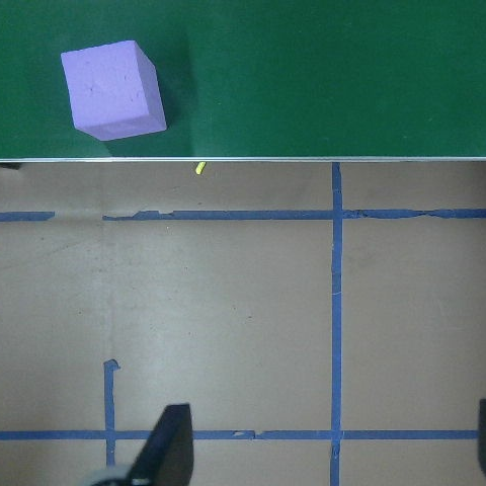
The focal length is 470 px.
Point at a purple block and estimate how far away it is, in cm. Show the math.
Position in the image: (115, 103)
Endpoints: (104, 44), (122, 137)
Span in pixels = √((122 − 104)² + (137 − 44)²) = 95 px
Actual span ≈ 7.5 cm
Depth = focal length × actual span / span in pixels = 470 × 7.5 / 95 = 37.1 cm
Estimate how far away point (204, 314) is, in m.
0.51
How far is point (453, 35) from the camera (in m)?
0.42
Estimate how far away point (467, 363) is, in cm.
50.8
